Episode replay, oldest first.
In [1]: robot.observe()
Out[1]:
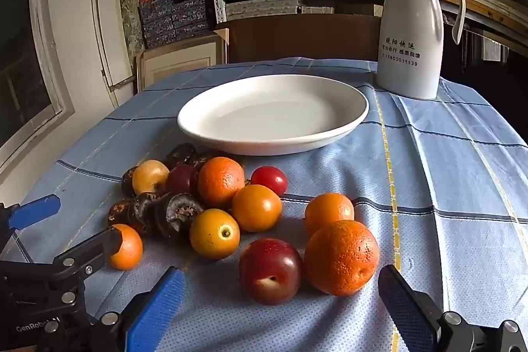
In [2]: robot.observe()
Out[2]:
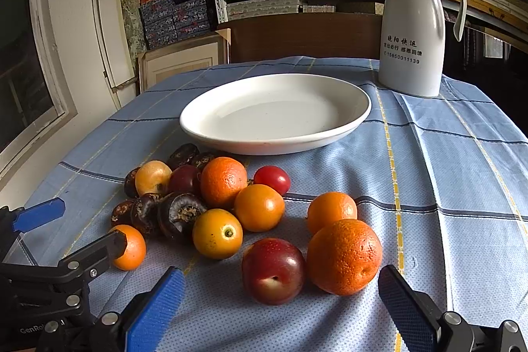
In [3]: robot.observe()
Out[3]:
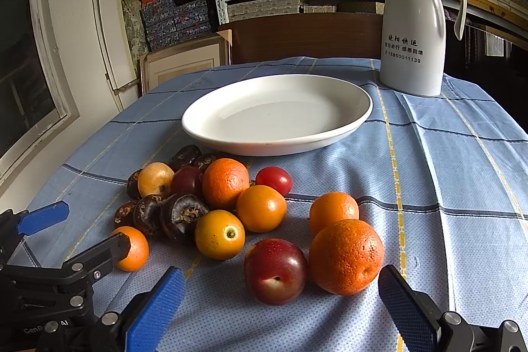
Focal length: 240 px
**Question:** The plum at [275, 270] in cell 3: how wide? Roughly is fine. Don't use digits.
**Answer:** Four centimetres.

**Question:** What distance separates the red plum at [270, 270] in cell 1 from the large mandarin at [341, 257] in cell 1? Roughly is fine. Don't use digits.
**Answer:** Four centimetres.

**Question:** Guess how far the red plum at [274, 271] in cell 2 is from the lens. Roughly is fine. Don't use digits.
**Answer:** Thirteen centimetres.

